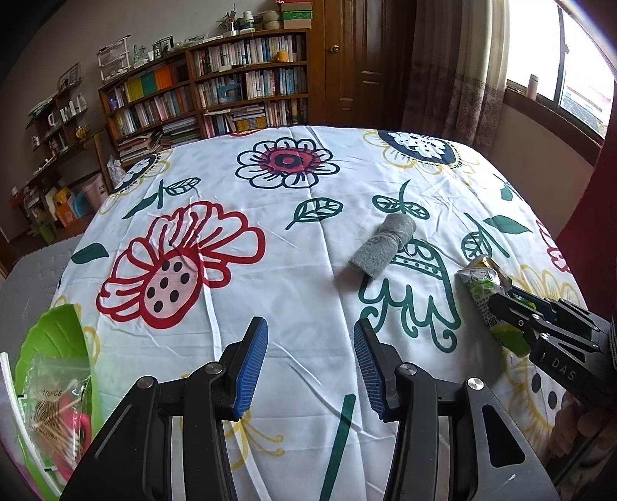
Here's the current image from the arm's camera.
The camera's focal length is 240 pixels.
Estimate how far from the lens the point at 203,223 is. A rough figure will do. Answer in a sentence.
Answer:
The point at 203,223 sits about 246 millimeters away.
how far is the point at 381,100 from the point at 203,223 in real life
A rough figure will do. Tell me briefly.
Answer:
approx 1969 millimeters
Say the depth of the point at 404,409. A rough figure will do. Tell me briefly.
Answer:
Looks like 61 millimeters.
